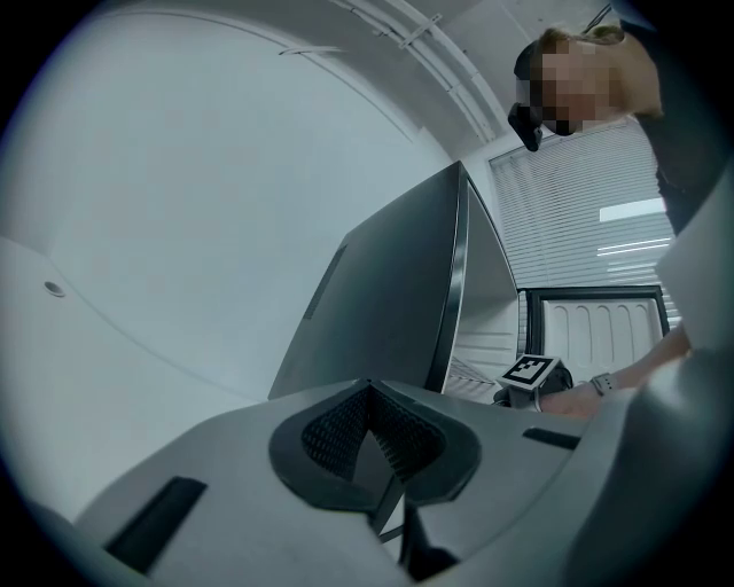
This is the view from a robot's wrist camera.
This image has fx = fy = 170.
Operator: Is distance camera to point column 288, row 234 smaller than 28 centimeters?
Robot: no
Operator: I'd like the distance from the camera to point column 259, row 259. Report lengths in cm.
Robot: 35 centimeters from the camera.
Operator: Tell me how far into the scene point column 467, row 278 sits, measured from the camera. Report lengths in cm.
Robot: Point column 467, row 278 sits about 39 centimeters away.
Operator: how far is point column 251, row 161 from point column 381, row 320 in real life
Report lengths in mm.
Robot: Just about 530 millimeters.
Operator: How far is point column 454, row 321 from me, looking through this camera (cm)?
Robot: The depth is 13 centimeters.
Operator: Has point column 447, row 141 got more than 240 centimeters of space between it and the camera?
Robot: no
